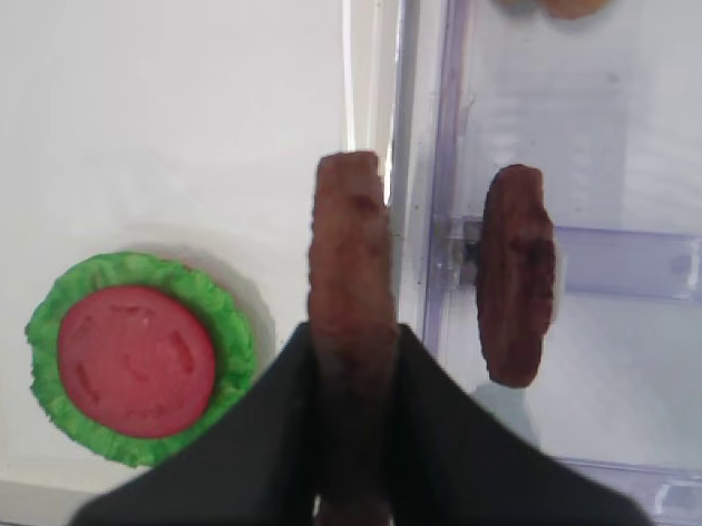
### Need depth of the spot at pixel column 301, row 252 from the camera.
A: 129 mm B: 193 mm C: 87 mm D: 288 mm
D

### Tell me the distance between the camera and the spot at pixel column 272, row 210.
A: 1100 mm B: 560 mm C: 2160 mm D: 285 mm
D

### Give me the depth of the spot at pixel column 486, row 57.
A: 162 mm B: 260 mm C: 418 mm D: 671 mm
B

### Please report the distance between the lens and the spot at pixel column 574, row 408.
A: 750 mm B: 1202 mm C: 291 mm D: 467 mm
C

